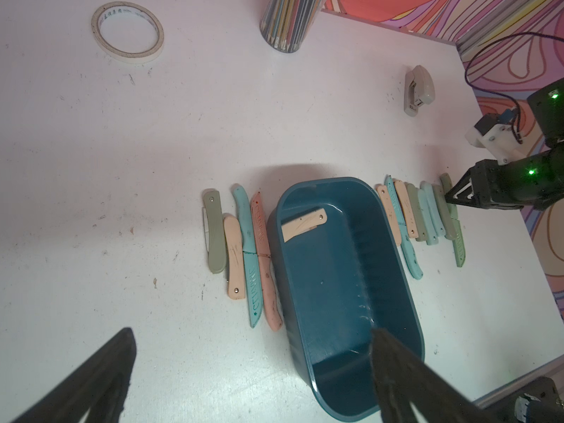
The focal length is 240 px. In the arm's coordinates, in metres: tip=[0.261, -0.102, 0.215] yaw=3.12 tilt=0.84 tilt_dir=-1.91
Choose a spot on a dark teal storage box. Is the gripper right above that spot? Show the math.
Dark teal storage box: at (338, 268)
Going straight down, the gripper lands at: (192, 309)
Gap right in the picture ≈ 0.204 m
Gap up in the picture ≈ 0.047 m
Picture right, in the arm's axes = (cos(yaw), sin(yaw)) = (cos(3.12), sin(3.12)) = (-1.000, 0.022)
Picture up, in the arm's axes = (-sin(yaw), cos(yaw)) = (-0.022, -1.000)
Move = gap right × picture right + gap up × picture up = 0.204 × (-1.000, 0.022) + 0.047 × (-0.022, -1.000) = (-0.205, -0.043) m
Target = tip + move = (0.261, -0.102) + (-0.205, -0.043) = (0.056, -0.145) m
Distance to move = √((-0.205)² + (-0.043)²) = 0.209 m
Lined up (within 0.02 m)? 0.209 ≥ 0.02, so no
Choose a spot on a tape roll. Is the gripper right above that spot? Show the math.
Tape roll: at (151, 53)
Going straight down, the gripper lands at: (192, 309)
Gap right in the picture ≈ -0.081 m
Gap up in the picture ≈ 0.316 m
Picture right, in the arm's axes = (cos(yaw), sin(yaw)) = (cos(3.12), sin(3.12)) = (-1.000, 0.022)
Picture up, in the arm's axes = (-sin(yaw), cos(yaw)) = (-0.022, -1.000)
Move = gap right × picture right + gap up × picture up = -0.081 × (-1.000, 0.022) + 0.316 × (-0.022, -1.000) = (0.074, -0.318) m
Target = tip + move = (0.261, -0.102) + (0.074, -0.318) = (0.335, -0.420) m
Distance to move = √(0.074² + (-0.318)²) = 0.326 m
Lined up (within 0.02 m)? 0.326 ≥ 0.02, so no
